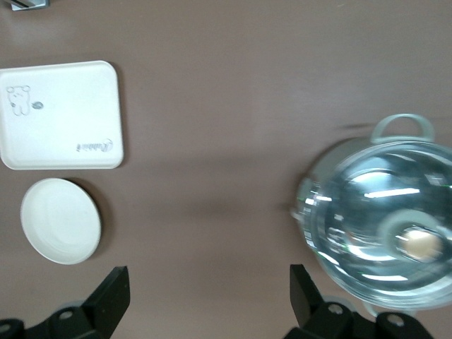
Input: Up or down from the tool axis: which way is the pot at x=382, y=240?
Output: down
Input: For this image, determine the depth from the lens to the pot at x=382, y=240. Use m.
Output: roughly 0.345 m
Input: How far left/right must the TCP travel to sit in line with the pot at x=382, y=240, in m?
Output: 0.209 m right
